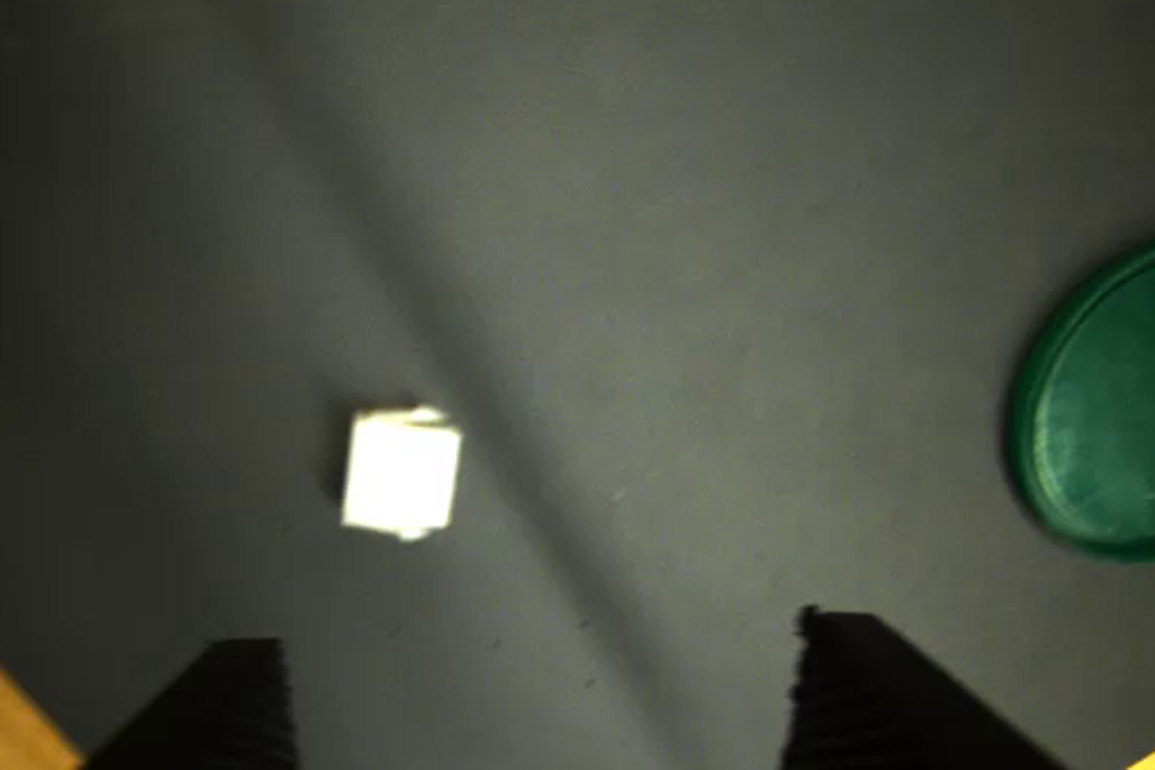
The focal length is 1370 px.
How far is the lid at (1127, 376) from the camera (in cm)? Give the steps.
True size ≈ 7.5 cm
Endpoints: (1127, 251), (1127, 561)
Size in pixels = 561 - 251 = 310 px
Depth = focal length · true size / size in pixels = 1370 · 7.5 / 310 = 33.1 cm
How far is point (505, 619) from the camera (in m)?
0.306
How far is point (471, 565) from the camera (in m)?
0.299
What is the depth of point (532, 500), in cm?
29.7
